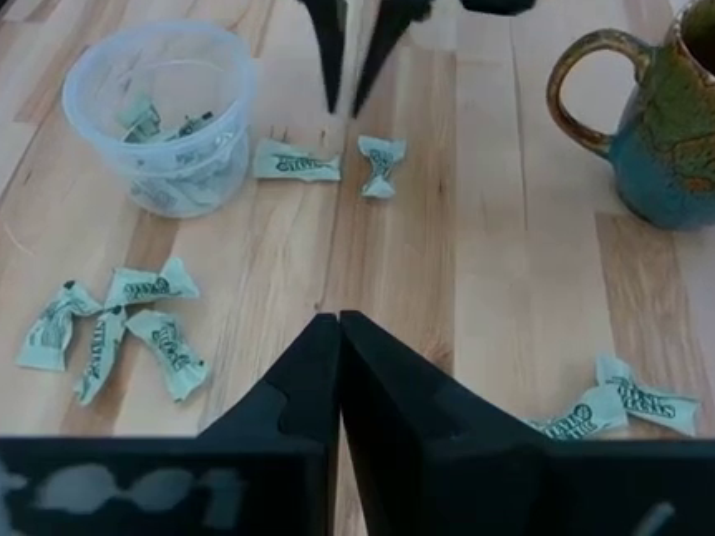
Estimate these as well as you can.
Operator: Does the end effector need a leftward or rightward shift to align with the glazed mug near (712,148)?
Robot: right
